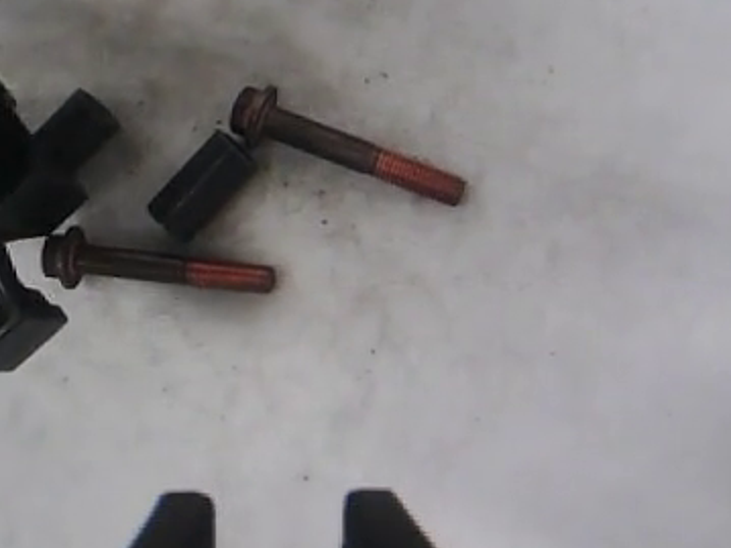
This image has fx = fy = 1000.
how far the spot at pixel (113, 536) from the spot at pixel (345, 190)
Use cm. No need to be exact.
14
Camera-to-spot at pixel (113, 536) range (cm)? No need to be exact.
32
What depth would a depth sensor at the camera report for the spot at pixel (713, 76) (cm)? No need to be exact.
30
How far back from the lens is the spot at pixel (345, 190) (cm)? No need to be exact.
31
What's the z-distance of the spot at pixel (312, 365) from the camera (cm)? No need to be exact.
31
